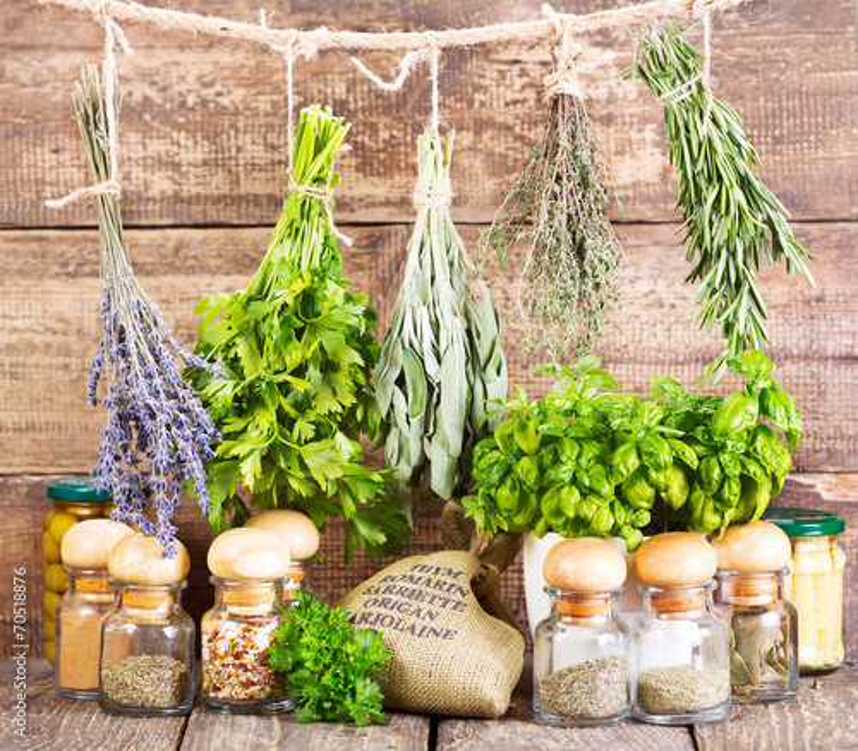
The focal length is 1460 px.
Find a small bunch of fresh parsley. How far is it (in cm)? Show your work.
Location: (299, 374)
Opposite edges: (302, 114), (347, 559)
Size in pixels = sqrt((347 - 302)**2 + (559 - 114)**2) = 447 px
Physical size ~ 25.2 cm
Distance = focal length * physical size / size in pixels = 1460 * 25.2 / 447 = 82.3 cm
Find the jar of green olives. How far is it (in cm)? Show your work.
Location: (54, 534)
Opposite edges: (45, 654), (79, 477)
Size in pixels = sqrt((79 - 45)**2 + (654 - 477)**2) = 180 px
Physical size ~ 10.7 cm
Distance = focal length * physical size / size in pixels = 1460 * 10.7 / 180 = 86.8 cm
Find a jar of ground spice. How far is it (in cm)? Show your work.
Location: (680, 635)
Opposite edges: (675, 532), (683, 724)
Size in pixels = sqrt((683 - 675)**2 + (724 - 532)**2) = 192 px
Physical size ~ 10.0 cm
Distance = focal length * physical size / size in pixels = 1460 * 10.0 / 192 = 76.0 cm
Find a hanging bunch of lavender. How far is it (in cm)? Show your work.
Location: (139, 366)
Opposite edges: (88, 67), (170, 554)
Size in pixels = sqrt((170 - 88)**2 + (554 - 67)**2) = 494 px
Physical size ~ 26.4 cm
Distance = focal length * physical size / size in pixels = 1460 * 26.4 / 494 = 78.0 cm
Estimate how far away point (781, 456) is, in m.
0.77
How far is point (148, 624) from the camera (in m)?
0.77
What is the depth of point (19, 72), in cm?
94.5
